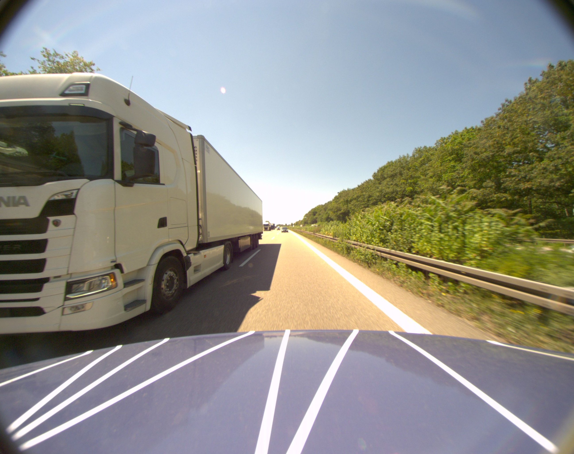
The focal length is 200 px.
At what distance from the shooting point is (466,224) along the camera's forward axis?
5.46 meters

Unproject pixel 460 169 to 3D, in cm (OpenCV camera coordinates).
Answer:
(2906, -1006, 3407)

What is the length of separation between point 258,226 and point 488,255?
529 inches

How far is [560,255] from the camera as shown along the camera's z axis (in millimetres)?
3265

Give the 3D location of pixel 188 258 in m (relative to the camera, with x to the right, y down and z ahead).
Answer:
(-2.29, 0.67, 4.64)

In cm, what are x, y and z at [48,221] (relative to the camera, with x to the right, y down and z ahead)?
(-310, -10, 261)

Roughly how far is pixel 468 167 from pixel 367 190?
40930 mm

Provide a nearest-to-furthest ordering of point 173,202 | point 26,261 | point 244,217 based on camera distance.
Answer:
point 26,261, point 173,202, point 244,217

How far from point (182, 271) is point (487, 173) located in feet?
132

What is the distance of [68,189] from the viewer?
8.53ft

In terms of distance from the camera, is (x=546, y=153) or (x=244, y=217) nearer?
(x=244, y=217)

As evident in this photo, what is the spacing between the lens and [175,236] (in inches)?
160

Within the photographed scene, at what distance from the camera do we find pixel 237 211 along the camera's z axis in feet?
29.8

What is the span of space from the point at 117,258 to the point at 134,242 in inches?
13.4

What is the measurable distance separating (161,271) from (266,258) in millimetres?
7119

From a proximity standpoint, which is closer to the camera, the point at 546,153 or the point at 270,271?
the point at 270,271

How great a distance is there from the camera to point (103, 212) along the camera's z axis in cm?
266

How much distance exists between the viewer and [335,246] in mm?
11898

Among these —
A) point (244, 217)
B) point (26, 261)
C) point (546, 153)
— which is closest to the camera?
point (26, 261)

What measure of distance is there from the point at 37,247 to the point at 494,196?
107 feet

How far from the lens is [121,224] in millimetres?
2828

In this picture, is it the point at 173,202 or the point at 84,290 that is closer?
the point at 84,290

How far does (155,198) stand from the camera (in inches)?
138
